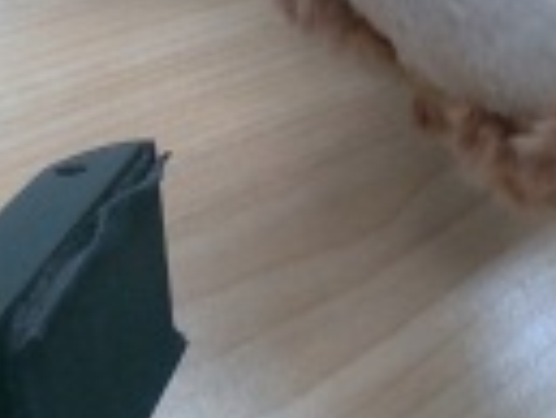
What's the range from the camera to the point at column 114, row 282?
93 mm

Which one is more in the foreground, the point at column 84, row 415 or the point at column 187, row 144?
The point at column 84, row 415

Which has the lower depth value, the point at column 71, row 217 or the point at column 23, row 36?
The point at column 71, row 217

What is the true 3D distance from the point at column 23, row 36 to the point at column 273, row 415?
103 mm

